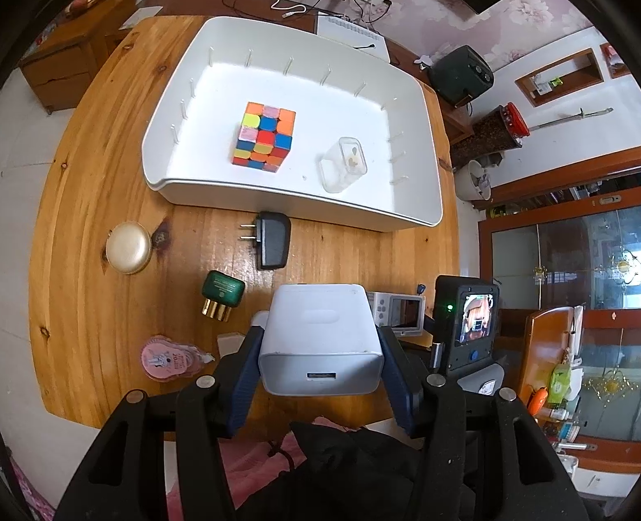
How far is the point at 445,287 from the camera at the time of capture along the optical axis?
0.641 feet

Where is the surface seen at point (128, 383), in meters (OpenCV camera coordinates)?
(-0.204, 0.128, 0.186)

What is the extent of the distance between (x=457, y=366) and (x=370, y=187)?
243 mm

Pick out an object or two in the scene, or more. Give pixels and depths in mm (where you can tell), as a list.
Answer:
- small clear box (343, 164)
- round cream case (128, 248): 193 mm
- black plug adapter (271, 239): 245 mm
- pink tape dispenser (165, 359): 196 mm
- colourful puzzle cube (263, 137): 218 mm
- wooden table (338, 256): 299 mm

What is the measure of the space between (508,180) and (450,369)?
1.57 meters

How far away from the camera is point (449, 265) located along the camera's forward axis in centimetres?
38.0

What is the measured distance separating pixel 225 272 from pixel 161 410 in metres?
0.19

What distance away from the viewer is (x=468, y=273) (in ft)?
4.49

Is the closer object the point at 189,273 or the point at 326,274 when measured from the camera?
the point at 189,273

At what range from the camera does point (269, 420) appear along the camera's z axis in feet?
0.80

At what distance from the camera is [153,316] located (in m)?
0.21

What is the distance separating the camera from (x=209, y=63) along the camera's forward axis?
243 millimetres

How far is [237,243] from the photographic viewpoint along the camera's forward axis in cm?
25.4

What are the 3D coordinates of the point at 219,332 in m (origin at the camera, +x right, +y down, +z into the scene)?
(-0.103, 0.073, 0.236)

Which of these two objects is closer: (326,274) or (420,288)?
(326,274)

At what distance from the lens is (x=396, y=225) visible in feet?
0.90

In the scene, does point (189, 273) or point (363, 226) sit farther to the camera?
point (363, 226)

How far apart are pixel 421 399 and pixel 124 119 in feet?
1.24
